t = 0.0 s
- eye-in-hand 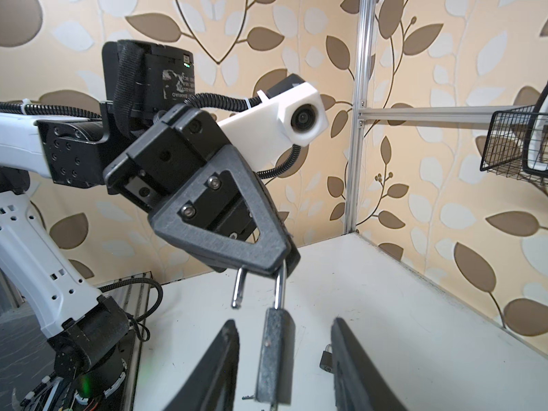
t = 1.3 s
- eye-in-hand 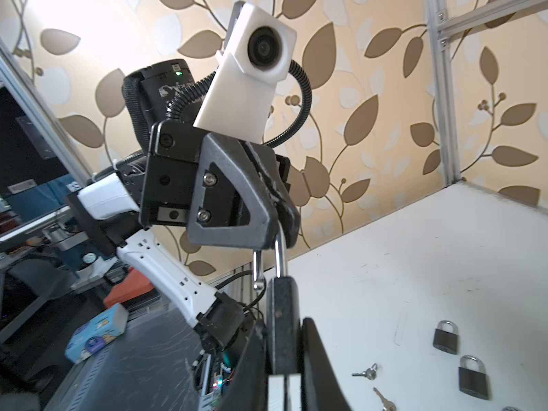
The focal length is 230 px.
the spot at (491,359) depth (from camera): 33 centimeters
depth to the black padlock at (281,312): 8 centimeters
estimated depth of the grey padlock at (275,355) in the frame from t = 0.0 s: 8 centimeters
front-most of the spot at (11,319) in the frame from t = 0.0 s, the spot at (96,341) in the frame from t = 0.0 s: the spot at (96,341) in the frame from t = 0.0 s
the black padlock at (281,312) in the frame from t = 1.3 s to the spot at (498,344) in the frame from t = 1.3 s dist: 46 centimeters
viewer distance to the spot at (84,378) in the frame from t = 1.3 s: 66 centimeters
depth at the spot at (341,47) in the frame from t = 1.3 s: 61 centimeters
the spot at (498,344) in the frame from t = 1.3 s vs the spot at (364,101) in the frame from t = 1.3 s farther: the spot at (364,101) in the frame from t = 1.3 s
